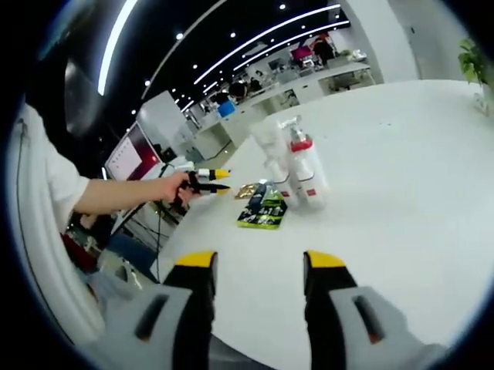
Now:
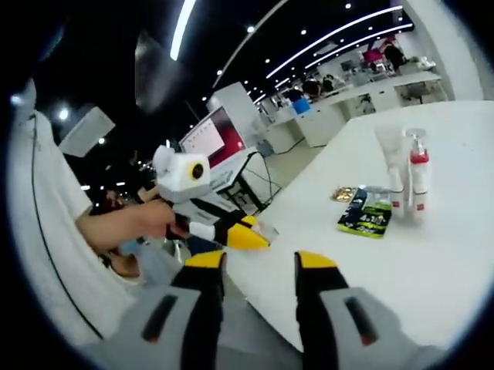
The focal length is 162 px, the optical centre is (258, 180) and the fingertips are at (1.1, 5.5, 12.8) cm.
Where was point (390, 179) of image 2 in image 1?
[270, 172]
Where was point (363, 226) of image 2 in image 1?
[261, 219]
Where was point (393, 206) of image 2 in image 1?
[283, 196]
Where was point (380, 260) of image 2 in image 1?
[278, 250]
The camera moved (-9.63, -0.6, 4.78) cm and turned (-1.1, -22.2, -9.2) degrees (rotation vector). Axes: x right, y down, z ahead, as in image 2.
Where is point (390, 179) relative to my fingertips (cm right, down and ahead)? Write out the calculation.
In image 1: (270, 172)
Lens distortion: too large to triangulate
Estimated depth ≈ 20.8 cm
Right of the camera ≈ 22.7 cm
Down from the camera ≈ -0.1 cm
From the fingertips = (right, down, depth) - fingertips = (22.7, -0.1, 20.8) - (1.1, 5.5, 12.8) = (21.6, -5.6, 8.0) cm
Between the fingers? no
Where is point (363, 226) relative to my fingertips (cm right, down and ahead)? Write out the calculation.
In image 1: (261, 219)
Lens distortion: too large to triangulate
Estimated depth ≈ 27.8 cm
Right of the camera ≈ 22.2 cm
Down from the camera ≈ 9.6 cm
From the fingertips = (right, down, depth) - fingertips = (22.2, 9.6, 27.8) - (1.1, 5.5, 12.8) = (21.1, 4.1, 15.0) cm
Between the fingers? no
